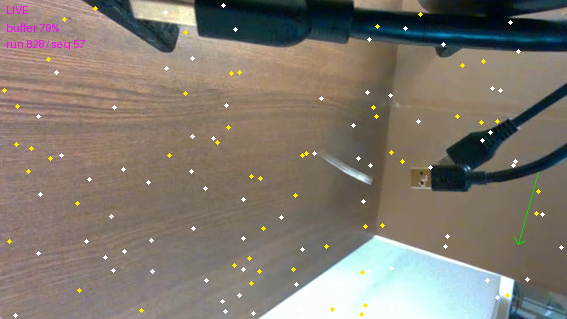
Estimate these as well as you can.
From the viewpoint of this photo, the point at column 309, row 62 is 63.1 centimetres away.
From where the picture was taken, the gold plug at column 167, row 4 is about 7.9 centimetres away.
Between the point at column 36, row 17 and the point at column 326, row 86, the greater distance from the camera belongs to the point at column 326, row 86.
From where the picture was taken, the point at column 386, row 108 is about 96.3 centimetres away.
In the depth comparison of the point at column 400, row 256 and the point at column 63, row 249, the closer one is the point at column 63, row 249.
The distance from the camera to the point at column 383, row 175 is 101.2 centimetres.
